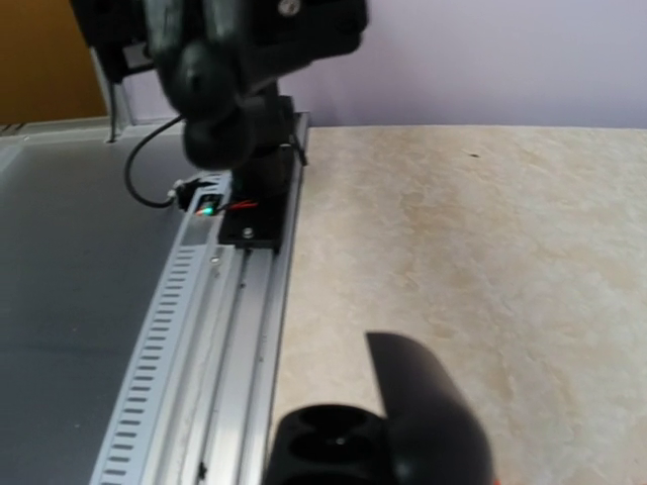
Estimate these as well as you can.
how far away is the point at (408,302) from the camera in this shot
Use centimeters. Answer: about 47.0 cm
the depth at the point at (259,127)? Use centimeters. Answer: about 51.3 cm
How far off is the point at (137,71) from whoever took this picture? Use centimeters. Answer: about 17.8 cm
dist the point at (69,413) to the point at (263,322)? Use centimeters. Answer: about 18.6 cm
